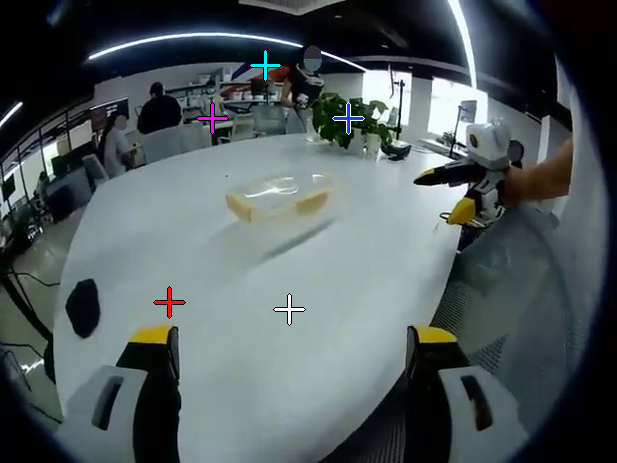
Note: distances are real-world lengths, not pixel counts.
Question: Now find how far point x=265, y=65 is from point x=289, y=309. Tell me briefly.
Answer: Somewhere around 566.8 centimetres.

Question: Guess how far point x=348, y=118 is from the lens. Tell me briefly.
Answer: Its depth is about 75.0 centimetres.

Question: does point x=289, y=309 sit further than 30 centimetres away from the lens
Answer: No.

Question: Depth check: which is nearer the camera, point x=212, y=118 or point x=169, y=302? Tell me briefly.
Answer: Point x=169, y=302.

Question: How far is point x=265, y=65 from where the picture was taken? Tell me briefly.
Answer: It's about 376.3 centimetres away.

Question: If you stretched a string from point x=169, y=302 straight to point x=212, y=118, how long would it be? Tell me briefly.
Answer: Close to 501.4 centimetres.

